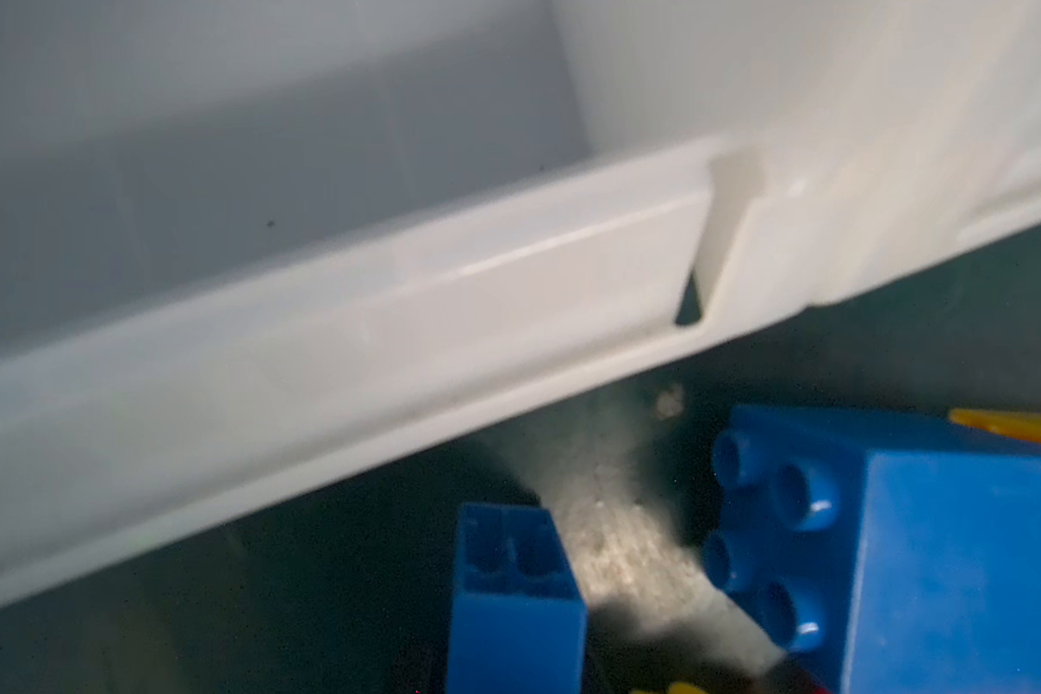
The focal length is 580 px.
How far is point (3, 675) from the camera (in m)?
0.090
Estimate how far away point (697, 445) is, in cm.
10.4
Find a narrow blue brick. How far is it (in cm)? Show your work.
Position in the image: (512, 652)
Edge pixels: (448, 645), (583, 656)
Apparent size = sqrt((583 - 448)**2 + (656 - 645)**2) = 135 px
Physical size ~ 1.6 cm
Depth = focal length * physical size / apparent size = 580 * 1.6 / 135 = 6.9 cm
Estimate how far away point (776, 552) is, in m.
0.089
